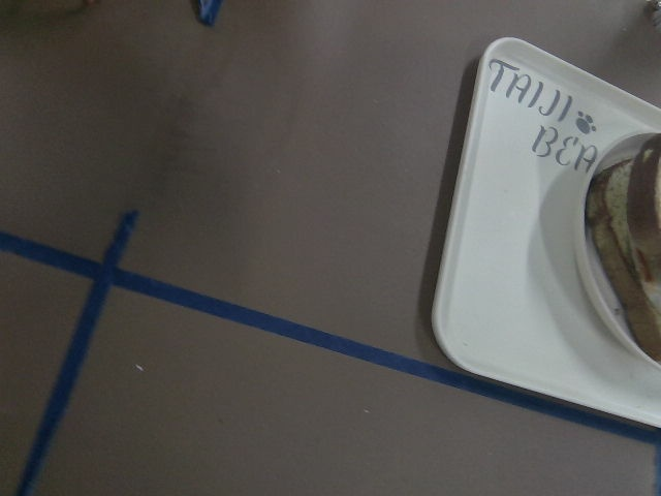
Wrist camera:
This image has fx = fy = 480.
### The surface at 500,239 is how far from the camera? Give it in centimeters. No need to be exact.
Estimated at 35 cm.

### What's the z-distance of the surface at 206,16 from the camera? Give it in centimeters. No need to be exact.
32 cm or so.

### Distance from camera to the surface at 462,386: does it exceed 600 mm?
no

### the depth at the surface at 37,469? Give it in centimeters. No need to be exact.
24 cm, roughly.

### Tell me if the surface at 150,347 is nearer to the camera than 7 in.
no

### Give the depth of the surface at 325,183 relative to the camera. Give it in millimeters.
Approximately 322 mm.

